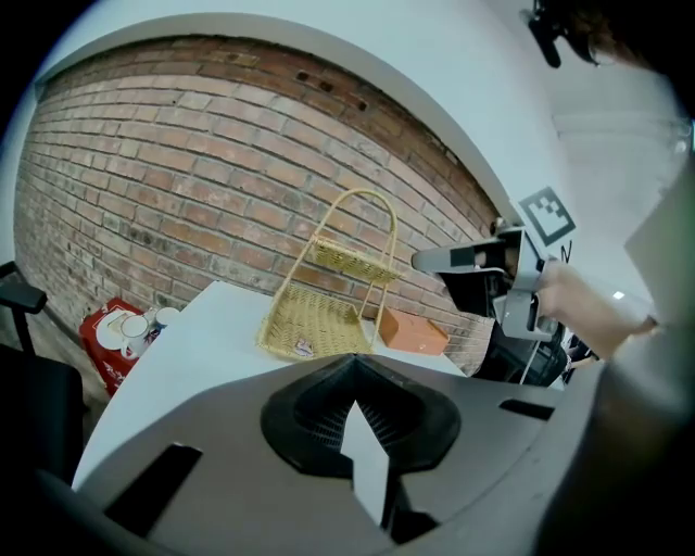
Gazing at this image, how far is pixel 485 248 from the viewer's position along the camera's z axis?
141 millimetres

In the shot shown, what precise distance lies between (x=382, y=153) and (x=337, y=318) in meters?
0.505

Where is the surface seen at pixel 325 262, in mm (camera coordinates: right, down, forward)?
(-39, -21, 245)

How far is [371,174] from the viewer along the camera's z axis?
0.429m

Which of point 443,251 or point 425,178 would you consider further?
point 425,178

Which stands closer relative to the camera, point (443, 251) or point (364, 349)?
point (443, 251)

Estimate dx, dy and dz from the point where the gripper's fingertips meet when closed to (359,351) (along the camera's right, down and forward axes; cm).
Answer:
(1.1, 10.9, 22.4)

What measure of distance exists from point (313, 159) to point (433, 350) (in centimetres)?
69.4

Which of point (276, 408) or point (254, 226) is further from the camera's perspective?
point (254, 226)

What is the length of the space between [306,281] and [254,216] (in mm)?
229

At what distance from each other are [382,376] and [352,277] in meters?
0.439

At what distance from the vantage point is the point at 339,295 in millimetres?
519

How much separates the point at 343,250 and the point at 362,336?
0.233m

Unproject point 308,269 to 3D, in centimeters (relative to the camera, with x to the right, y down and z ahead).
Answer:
(-12.1, -1.8, 46.3)

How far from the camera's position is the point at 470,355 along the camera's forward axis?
1.057m

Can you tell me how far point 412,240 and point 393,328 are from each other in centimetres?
30.1

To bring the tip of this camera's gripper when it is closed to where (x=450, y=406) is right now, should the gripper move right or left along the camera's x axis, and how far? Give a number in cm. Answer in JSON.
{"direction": "right", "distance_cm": 2.8}

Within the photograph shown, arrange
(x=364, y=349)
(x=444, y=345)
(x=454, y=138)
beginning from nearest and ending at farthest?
(x=364, y=349) → (x=454, y=138) → (x=444, y=345)

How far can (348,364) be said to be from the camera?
9.5 centimetres

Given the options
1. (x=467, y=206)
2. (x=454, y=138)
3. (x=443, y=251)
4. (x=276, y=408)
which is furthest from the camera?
(x=467, y=206)

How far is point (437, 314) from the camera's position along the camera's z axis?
0.712m

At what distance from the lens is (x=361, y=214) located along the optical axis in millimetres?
458

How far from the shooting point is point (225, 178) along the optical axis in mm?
317

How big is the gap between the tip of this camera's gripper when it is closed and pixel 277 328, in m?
0.242

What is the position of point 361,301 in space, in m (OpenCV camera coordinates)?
(0.034, 0.087, 0.552)

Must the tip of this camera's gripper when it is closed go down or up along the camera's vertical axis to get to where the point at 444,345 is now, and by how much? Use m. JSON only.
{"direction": "down", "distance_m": 0.195}

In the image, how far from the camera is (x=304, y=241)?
43.4cm
